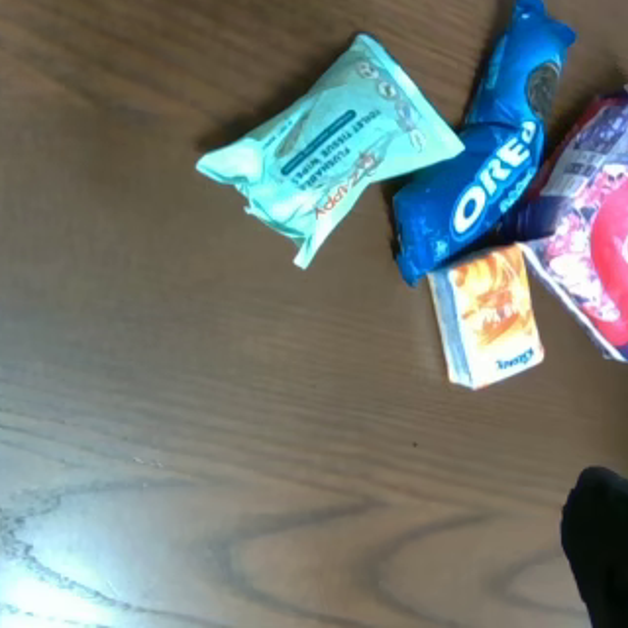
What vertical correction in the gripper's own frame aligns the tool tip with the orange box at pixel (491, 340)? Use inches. down 4.7 in
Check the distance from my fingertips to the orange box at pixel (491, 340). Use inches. 11.8 in
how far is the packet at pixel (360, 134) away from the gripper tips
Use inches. 9.9 in
